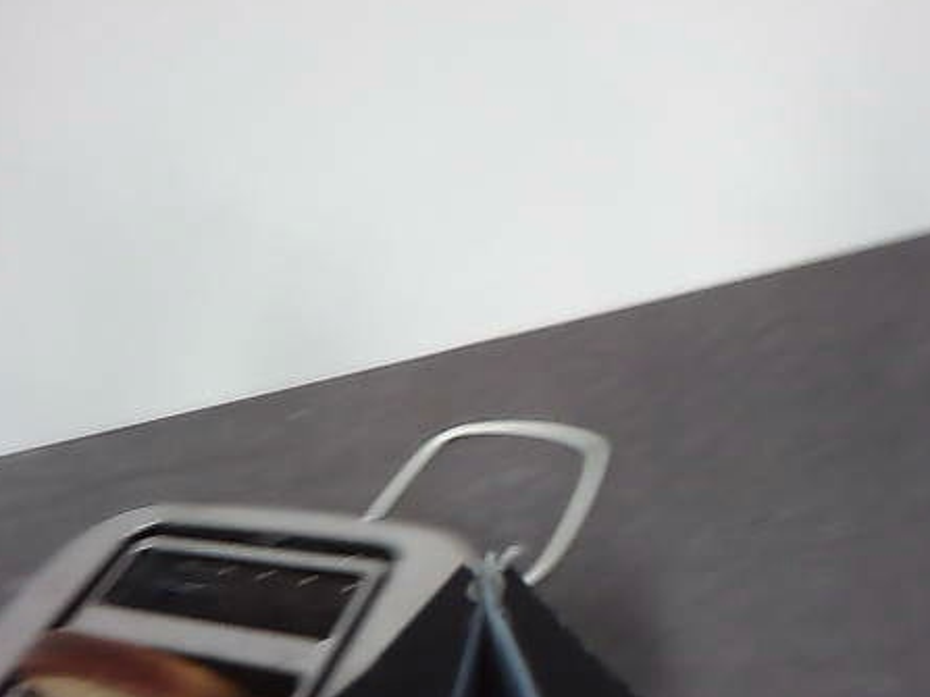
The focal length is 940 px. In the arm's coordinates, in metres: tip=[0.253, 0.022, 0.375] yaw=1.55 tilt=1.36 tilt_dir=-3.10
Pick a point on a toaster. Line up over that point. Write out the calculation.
Toaster: pixel (192, 623)
Spot straight below the gripper: below the picture
Error right in the picture ≈ -0.199 m
Error up in the picture ≈ 0.206 m
Picture right, in the arm's axes = (cos(yaw), sin(yaw)) = (cos(1.55), sin(1.55)) = (0.021, 1.000)
Picture up, in the arm's axes = (-sin(yaw), cos(yaw)) = (-1.000, 0.021)
Move = error right × picture right + error up × picture up = -0.199 × (0.021, 1.000) + 0.206 × (-1.000, 0.021) = (-0.210, -0.195) m
Goal = tip + move = (0.253, 0.022) + (-0.210, -0.195) = (0.043, -0.173) m
Length of the move = √((-0.210)² + (-0.195)²) = 0.287 m
Lined up to begin with (within 0.02 m)? 0.287 ≥ 0.02, so no
